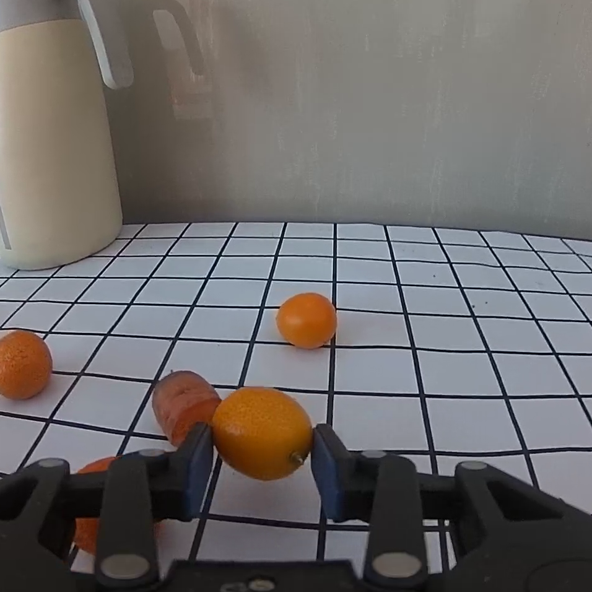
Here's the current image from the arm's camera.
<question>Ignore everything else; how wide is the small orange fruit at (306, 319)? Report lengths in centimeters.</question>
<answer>3.3 centimetres.</answer>
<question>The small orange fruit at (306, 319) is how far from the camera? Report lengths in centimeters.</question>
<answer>25.1 centimetres.</answer>
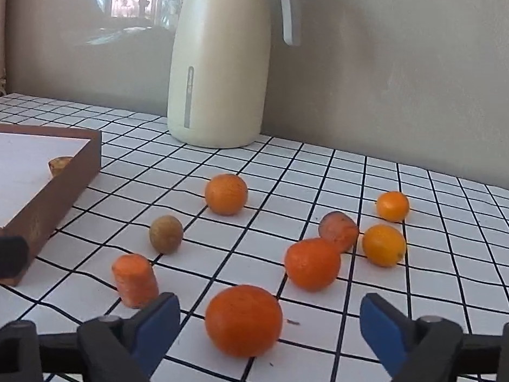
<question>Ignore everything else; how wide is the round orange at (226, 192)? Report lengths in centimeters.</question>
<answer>3.8 centimetres.</answer>
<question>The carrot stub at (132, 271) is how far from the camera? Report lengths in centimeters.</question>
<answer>23.8 centimetres.</answer>
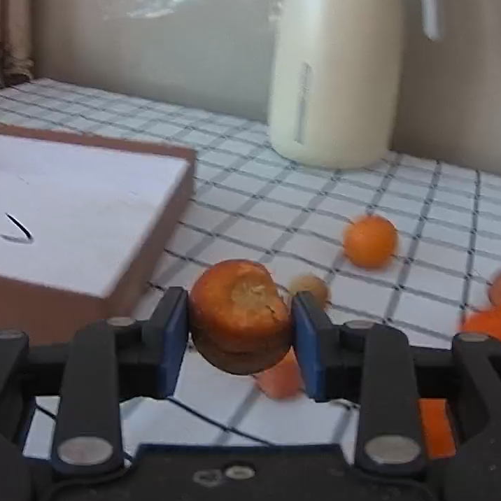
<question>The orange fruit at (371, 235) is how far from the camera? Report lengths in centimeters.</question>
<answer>35.0 centimetres.</answer>
